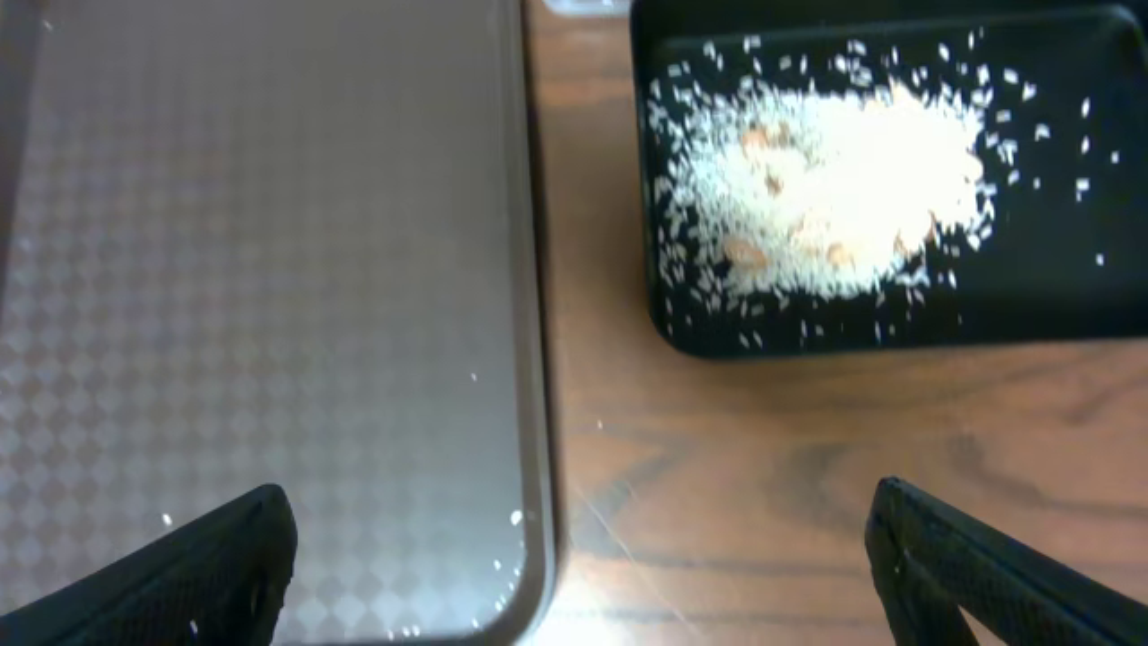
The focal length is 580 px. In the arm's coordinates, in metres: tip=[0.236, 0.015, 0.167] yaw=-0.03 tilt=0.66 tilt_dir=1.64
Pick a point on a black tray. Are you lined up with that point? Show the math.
Black tray: pixel (1077, 307)
Spot straight below the gripper: (598, 486)
Error right in the image ≈ 0.217 m
Error up in the image ≈ 0.082 m
Image right, in the arm's axes = (cos(yaw), sin(yaw)) = (cos(-0.03), sin(-0.03)) = (1.000, -0.030)
Image up, in the arm's axes = (-sin(yaw), cos(yaw)) = (0.030, 1.000)
Move = error right × image right + error up × image up = 0.217 × (1.000, -0.030) + 0.082 × (0.030, 1.000) = (0.219, 0.075) m
Target = tip + move = (0.236, 0.015) + (0.219, 0.075) = (0.455, 0.090) m
Length of the move = √(0.219² + 0.075²) = 0.231 m
Lined up (within 0.02 m)? 0.231 ≥ 0.02, so no
